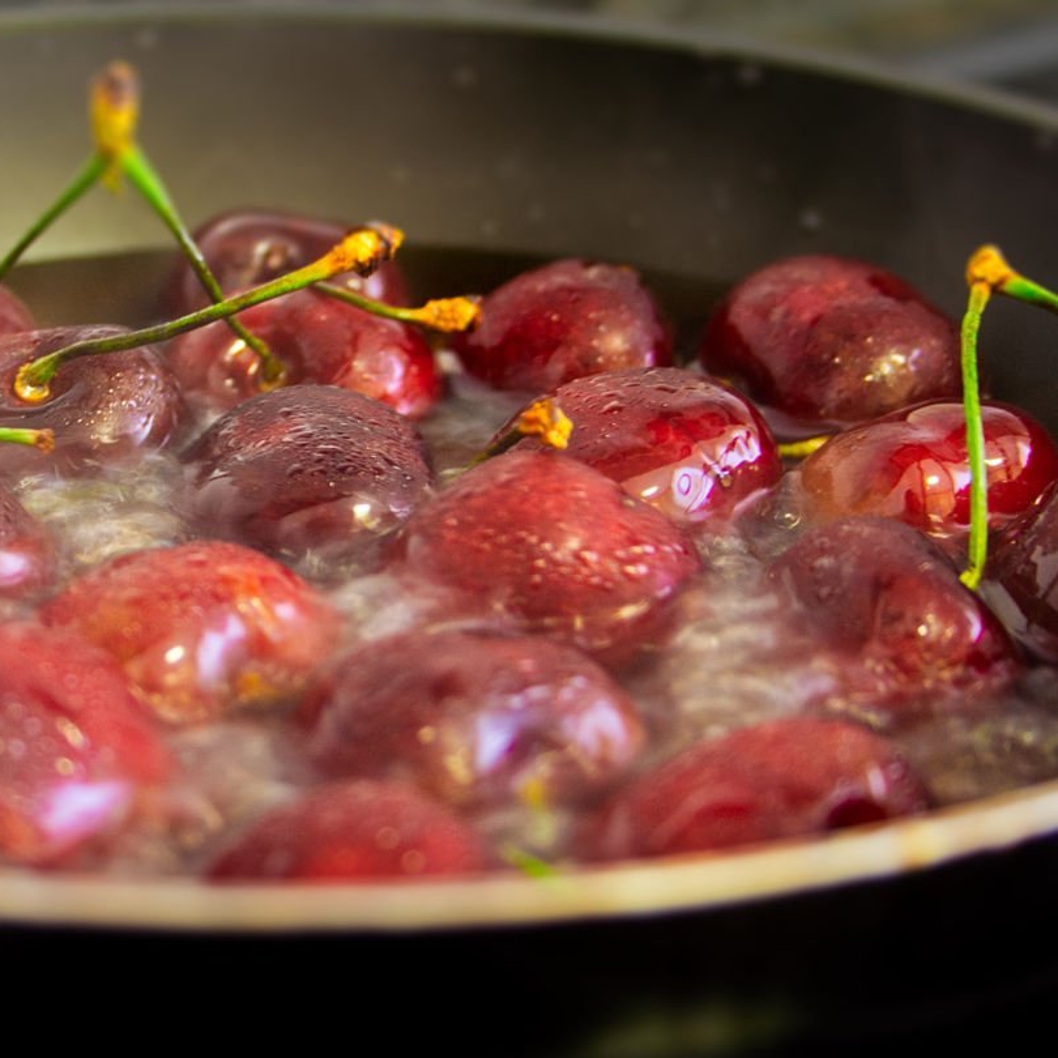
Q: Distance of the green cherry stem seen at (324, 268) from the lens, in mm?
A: It's roughly 219 millimetres from the lens.
